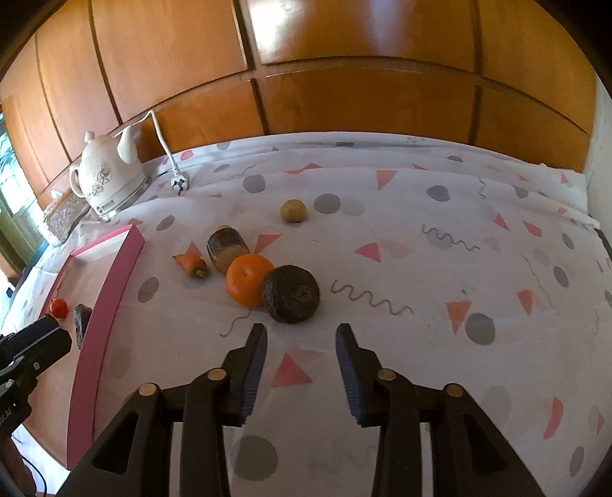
Can you estimate how wide the dark brown round fruit seen at [292, 294] actually is? Give it in inches. Just the number. 1.6
In three-dimensional space, how far apart are the carrot seen at [192, 263] and the white kettle seen at [109, 175]? Give it in inches. Just the number. 13.2
How far does the carrot seen at [192, 263] lie from the point of view of this shot? Give it in inches. Just the number. 7.8
Could you estimate how far the dark brown round fruit seen at [292, 294] is from the camera? Give it in inches. Just the number. 6.1
